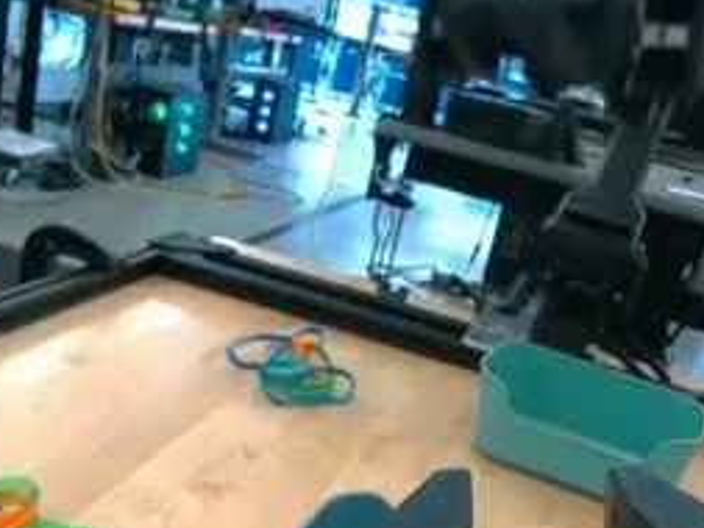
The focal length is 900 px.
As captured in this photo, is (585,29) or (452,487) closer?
(452,487)

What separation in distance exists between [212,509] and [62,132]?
4.202 metres

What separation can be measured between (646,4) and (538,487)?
29.7 cm

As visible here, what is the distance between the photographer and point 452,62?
565 millimetres

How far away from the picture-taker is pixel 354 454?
22.11 inches

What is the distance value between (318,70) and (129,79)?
1023mm

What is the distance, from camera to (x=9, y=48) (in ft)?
13.909

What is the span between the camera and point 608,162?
28.19 inches

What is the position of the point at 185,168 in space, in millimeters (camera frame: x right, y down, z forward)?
(-811, -463, 4689)

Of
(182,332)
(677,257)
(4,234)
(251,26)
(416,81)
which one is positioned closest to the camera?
(182,332)

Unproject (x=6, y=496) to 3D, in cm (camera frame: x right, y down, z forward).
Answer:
(-14.9, 10.2, 40.2)

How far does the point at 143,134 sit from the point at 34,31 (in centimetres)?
65.2

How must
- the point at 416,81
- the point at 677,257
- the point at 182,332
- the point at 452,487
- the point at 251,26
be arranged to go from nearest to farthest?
the point at 452,487, the point at 182,332, the point at 677,257, the point at 416,81, the point at 251,26

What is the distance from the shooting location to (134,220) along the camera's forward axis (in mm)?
3838

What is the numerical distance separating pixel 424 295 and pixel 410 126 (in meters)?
0.329

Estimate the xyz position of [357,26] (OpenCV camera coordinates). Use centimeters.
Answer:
(4.8, -124.0, 494.5)

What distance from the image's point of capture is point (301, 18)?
16.181ft

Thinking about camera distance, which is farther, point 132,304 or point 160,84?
point 160,84

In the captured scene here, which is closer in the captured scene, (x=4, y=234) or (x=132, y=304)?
(x=132, y=304)

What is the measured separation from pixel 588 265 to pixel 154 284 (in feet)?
1.198

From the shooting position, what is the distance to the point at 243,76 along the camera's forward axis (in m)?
4.991

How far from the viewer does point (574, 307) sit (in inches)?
29.31

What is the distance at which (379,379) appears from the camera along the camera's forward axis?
0.695 m
